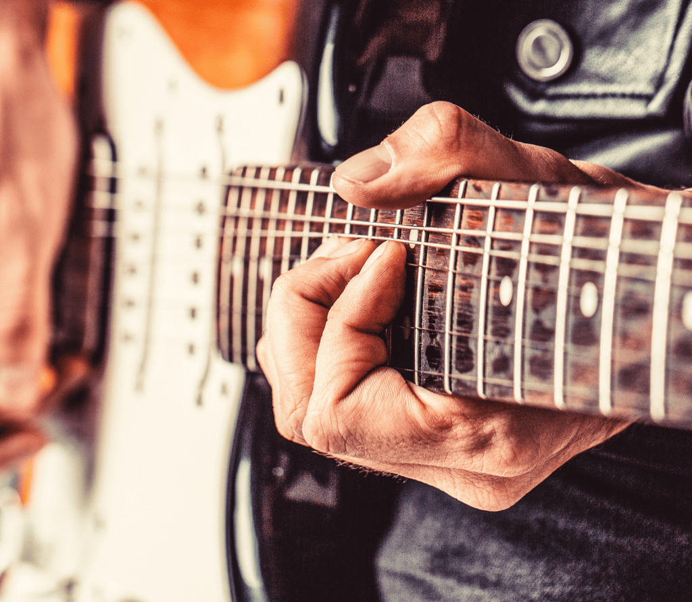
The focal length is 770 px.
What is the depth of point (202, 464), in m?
0.274
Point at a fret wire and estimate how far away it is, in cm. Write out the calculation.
Location: (661, 305)
Edge pixels: (653, 419), (672, 192)
Apparent size = √((672 − 653)² + (419 − 192)²) = 228 px
True size ≈ 4.2 cm
Depth = focal length × true size ÷ apparent size = 770 × 4.2 ÷ 228 = 14.2 cm
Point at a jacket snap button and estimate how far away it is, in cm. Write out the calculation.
Location: (544, 51)
Edge pixels: (542, 19), (546, 81)
Apparent size = √((546 − 542)² + (81 − 19)²) = 62 px
True size ≈ 1.7 cm
Depth = focal length × true size ÷ apparent size = 770 × 1.7 ÷ 62 = 21.1 cm
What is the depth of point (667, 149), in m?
0.199
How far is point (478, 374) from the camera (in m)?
0.168
